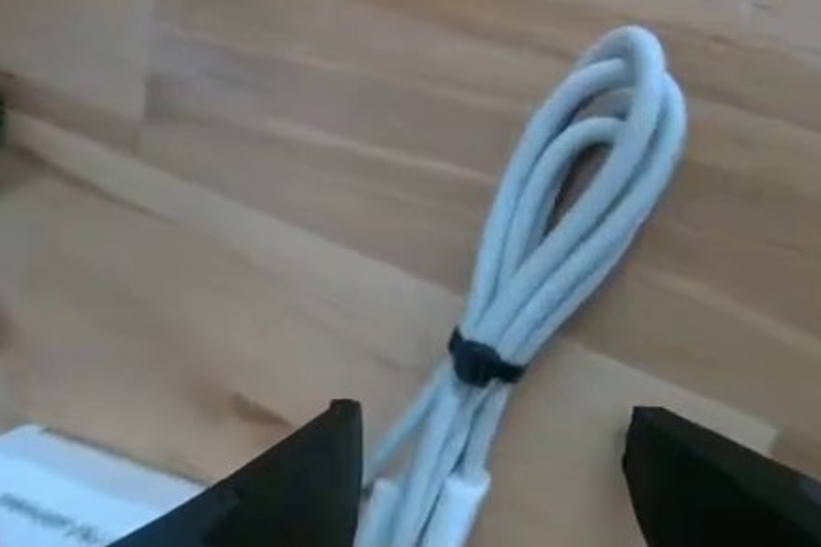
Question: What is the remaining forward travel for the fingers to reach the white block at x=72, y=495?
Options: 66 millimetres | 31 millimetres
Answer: 31 millimetres

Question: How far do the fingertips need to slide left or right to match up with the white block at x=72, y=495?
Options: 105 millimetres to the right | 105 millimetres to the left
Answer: 105 millimetres to the left

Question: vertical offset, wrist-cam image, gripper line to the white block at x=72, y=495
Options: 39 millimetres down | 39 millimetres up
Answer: 39 millimetres down

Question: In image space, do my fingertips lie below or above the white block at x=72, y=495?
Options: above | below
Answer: above

